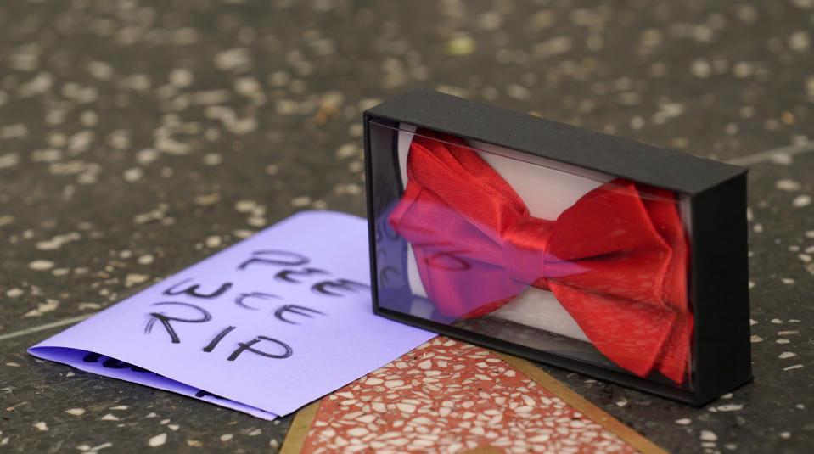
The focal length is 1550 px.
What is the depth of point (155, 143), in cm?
77.5
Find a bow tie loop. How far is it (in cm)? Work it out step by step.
Pixel: (527, 251)
Edges: (527, 216), (527, 284)
Size in the image = 284 - 216 = 68 px
Real size: about 2.3 cm
Depth = focal length * real size / size in the image = 1550 * 2.3 / 68 = 52.4 cm
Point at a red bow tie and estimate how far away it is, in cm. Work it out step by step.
Pixel: (556, 257)
Edges: (403, 196), (691, 316)
Size in the image = sqrt((691 - 403)^2 + (316 - 196)^2) = 312 px
Real size: about 10.4 cm
Depth = focal length * real size / size in the image = 1550 * 10.4 / 312 = 51.7 cm
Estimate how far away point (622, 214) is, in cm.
49.8
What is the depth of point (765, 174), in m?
0.68
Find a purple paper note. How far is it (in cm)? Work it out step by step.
Pixel: (249, 323)
Edges: (32, 354), (433, 333)
Size in the image = sqrt((433 - 32)^2 + (354 - 333)^2) = 402 px
Real size: about 14.7 cm
Depth = focal length * real size / size in the image = 1550 * 14.7 / 402 = 56.7 cm
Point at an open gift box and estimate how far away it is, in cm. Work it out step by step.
Pixel: (561, 243)
Edges: (367, 169), (748, 318)
Size in the image = sqrt((748 - 367)^2 + (318 - 169)^2) = 409 px
Real size: about 13.6 cm
Depth = focal length * real size / size in the image = 1550 * 13.6 / 409 = 51.5 cm
